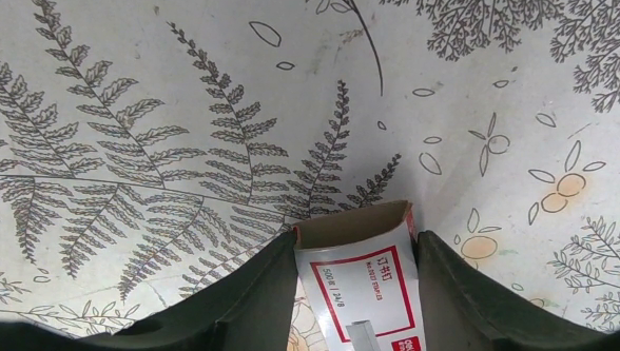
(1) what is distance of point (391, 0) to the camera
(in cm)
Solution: Roughly 10.7 cm
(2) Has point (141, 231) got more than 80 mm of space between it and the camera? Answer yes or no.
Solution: Yes
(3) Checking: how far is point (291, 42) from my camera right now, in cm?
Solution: Roughly 11.4 cm
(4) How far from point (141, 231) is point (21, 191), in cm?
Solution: Roughly 3.4 cm
